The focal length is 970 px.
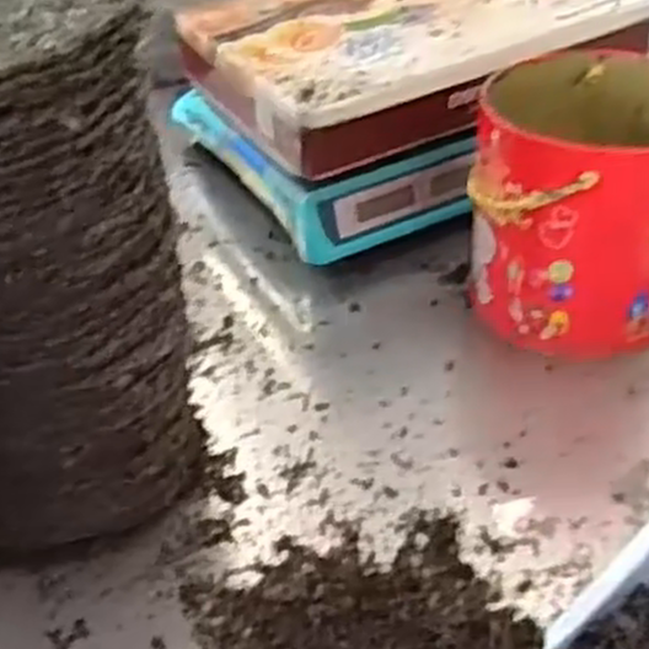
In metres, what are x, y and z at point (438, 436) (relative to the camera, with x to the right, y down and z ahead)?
(0.082, 0.082, 0.719)

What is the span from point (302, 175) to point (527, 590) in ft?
1.223

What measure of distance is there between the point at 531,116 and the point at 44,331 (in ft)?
1.584

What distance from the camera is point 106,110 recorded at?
500 mm

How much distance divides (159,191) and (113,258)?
5.5 cm

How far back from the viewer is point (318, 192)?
2.683 ft

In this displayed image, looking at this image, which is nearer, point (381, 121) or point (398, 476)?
point (398, 476)

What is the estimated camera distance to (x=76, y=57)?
0.466m

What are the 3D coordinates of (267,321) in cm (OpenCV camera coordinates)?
(-5.0, -0.3, 83.4)

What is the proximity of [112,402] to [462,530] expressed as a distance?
0.246 meters

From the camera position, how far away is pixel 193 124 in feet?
3.267

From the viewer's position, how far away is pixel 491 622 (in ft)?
1.928

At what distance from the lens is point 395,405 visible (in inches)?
29.34

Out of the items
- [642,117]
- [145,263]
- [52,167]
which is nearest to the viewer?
[52,167]

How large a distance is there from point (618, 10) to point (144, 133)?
51.4 cm

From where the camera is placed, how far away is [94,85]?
0.486m

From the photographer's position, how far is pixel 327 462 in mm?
703

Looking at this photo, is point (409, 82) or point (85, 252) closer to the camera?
point (85, 252)

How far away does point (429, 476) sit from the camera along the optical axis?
0.688 metres

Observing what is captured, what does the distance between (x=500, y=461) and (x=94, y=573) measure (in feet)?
0.954

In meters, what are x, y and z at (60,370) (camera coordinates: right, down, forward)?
(-0.151, 0.026, 0.543)

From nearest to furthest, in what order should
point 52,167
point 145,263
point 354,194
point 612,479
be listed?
point 52,167, point 145,263, point 612,479, point 354,194

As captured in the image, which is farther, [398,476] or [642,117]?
[642,117]
